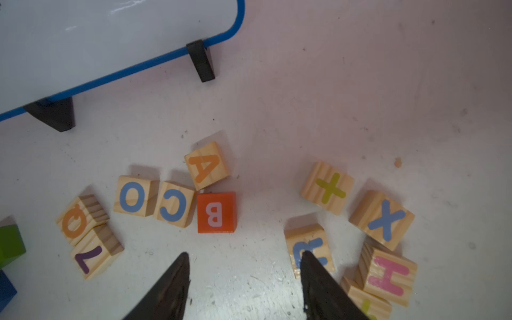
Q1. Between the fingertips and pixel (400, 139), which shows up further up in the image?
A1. pixel (400, 139)

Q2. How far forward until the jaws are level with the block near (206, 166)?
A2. roughly 7.0cm

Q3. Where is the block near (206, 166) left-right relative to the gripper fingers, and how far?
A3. left by 3.7cm

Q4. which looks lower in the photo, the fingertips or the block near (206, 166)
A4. the fingertips

